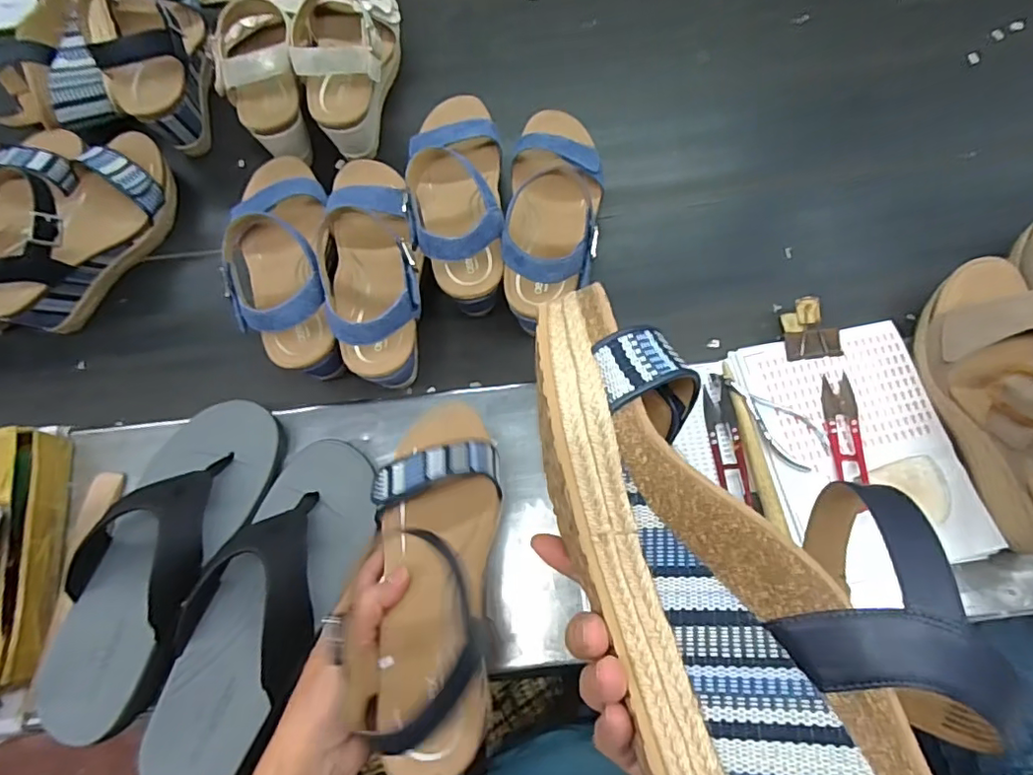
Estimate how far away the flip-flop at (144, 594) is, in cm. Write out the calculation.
Edges: (239, 400), (56, 741)
Real size: about 30.5 cm
Size in the image = sqrt((239 - 56)^2 + (741 - 400)^2) = 387 px
Focal length: about 570 px
Depth = focal length * real size / size in the image = 570 * 30.5 / 387 = 44.9 cm
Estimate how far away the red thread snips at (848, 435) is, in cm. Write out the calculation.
Edges: (843, 372), (861, 483)
Real size: about 9.6 cm
Size in the image = sqrt((861 - 843)^2 + (483 - 372)^2) = 112 px
Depth = focal length * real size / size in the image = 570 * 9.6 / 112 = 48.9 cm
